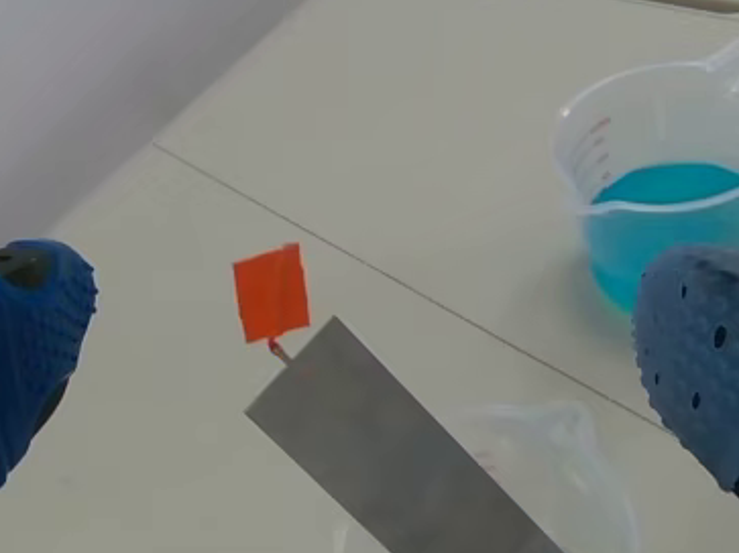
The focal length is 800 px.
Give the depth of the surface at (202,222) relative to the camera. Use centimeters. Roughly 52.0 centimetres
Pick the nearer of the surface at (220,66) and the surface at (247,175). The surface at (247,175)
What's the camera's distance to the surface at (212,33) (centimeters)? Roughly 76.8 centimetres
